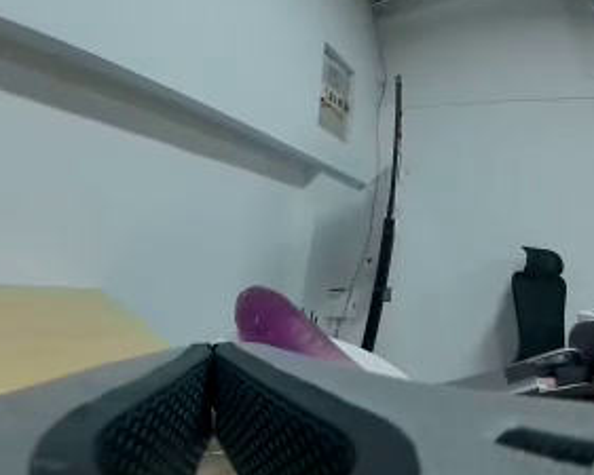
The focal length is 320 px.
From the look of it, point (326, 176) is 2.06 meters from the camera.
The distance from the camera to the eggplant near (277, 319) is 0.21 meters.
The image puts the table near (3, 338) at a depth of 0.45 meters.
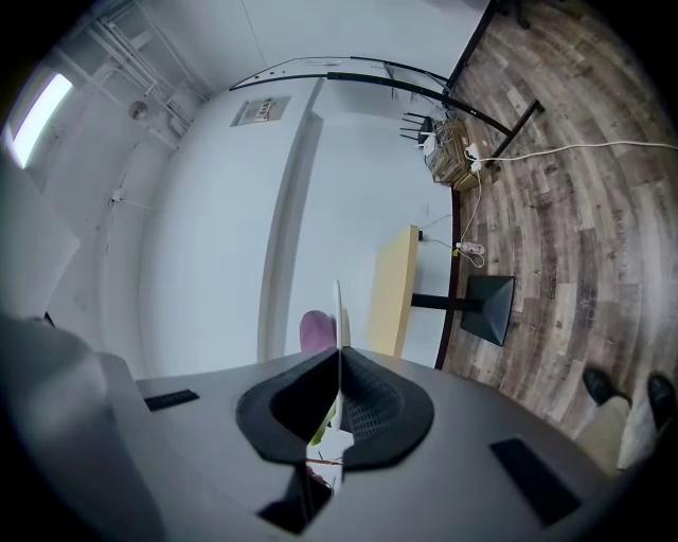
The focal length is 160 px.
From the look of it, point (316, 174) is 1.17 meters from the camera.
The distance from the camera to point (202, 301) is 0.99 meters.
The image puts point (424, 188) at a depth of 1.17 meters.
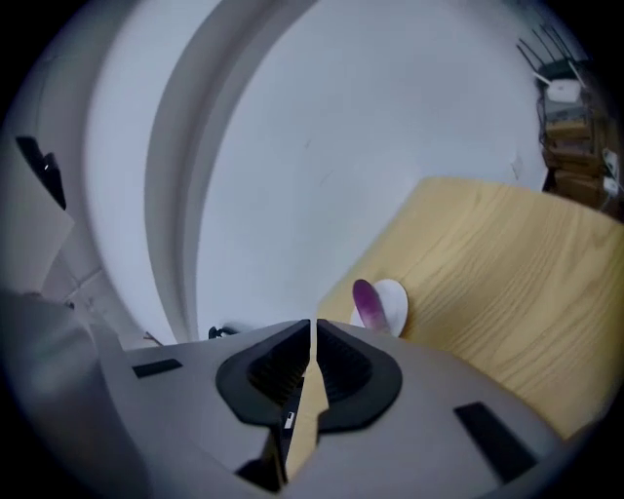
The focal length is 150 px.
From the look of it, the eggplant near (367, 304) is 0.28 meters from the camera.
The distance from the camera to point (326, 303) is 0.56 meters.
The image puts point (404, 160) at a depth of 0.35 meters.
